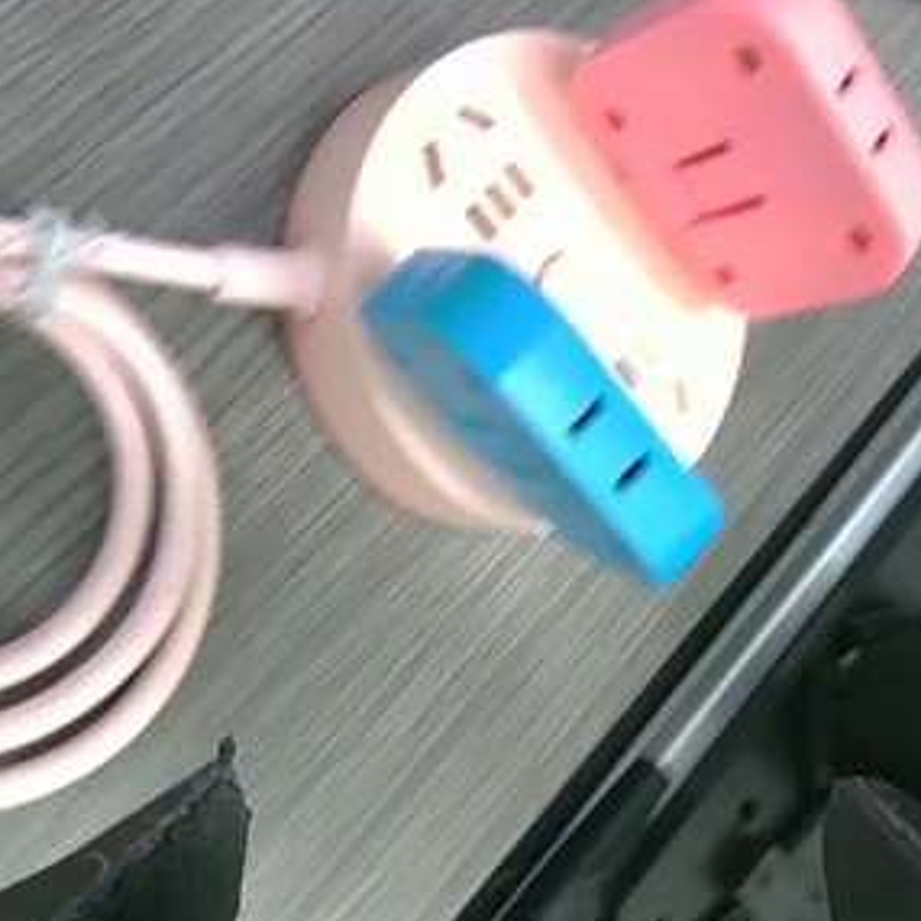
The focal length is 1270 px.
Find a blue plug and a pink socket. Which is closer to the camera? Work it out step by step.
Blue plug: pixel (479, 340), depth ≈ 19.1 cm
Pink socket: pixel (744, 114), depth ≈ 22.9 cm
Compare the depths: 19.1 < 22.9
Answer: blue plug
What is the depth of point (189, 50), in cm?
23.8
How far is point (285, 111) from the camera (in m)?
0.251
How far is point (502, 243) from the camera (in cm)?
25.0
